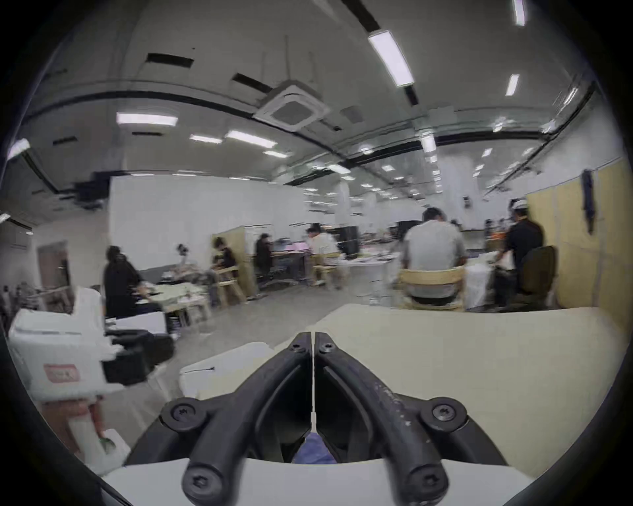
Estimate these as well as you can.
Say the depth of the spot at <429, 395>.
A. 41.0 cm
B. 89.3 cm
A.
